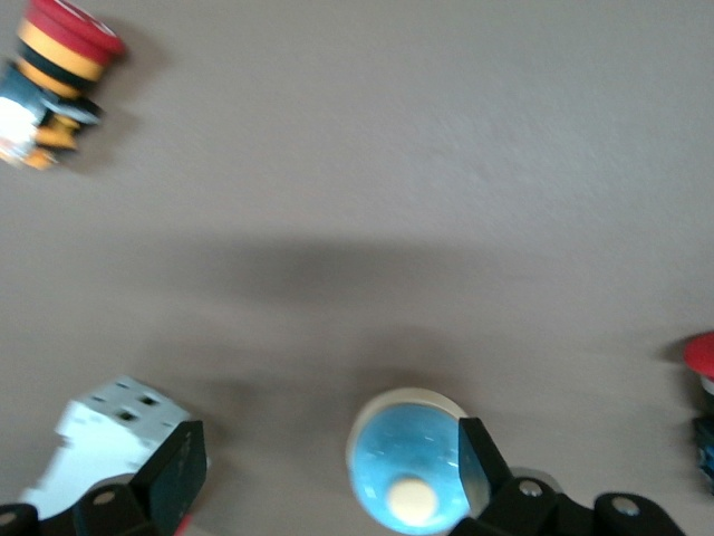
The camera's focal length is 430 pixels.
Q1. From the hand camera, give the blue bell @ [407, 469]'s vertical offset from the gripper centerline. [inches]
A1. 1.0 in down

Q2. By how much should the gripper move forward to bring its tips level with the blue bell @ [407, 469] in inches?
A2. 0.6 in

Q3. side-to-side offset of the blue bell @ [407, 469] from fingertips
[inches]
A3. 1.2 in to the right

